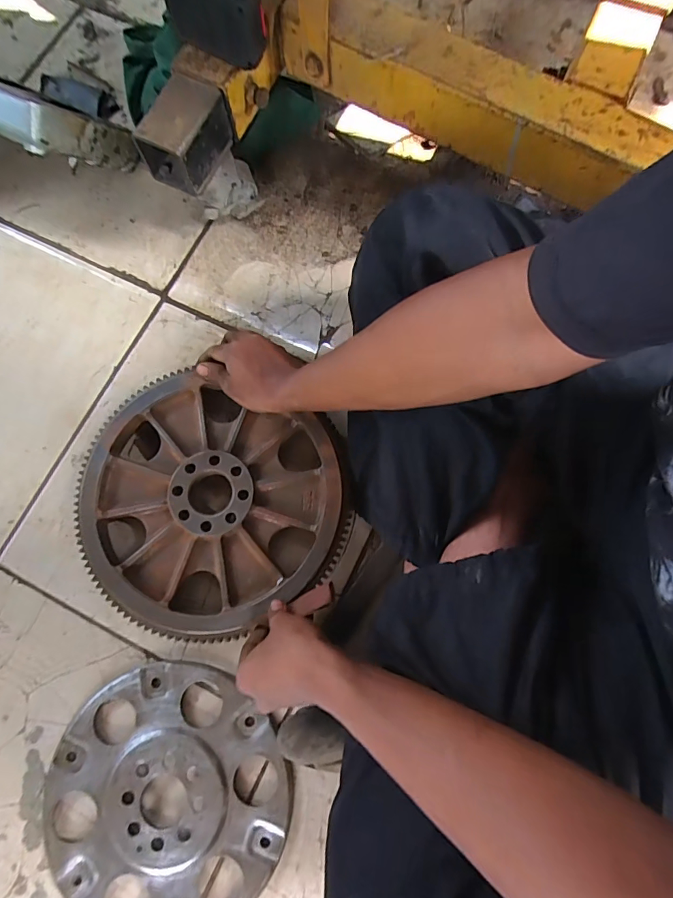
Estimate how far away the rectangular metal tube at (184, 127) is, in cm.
51.7
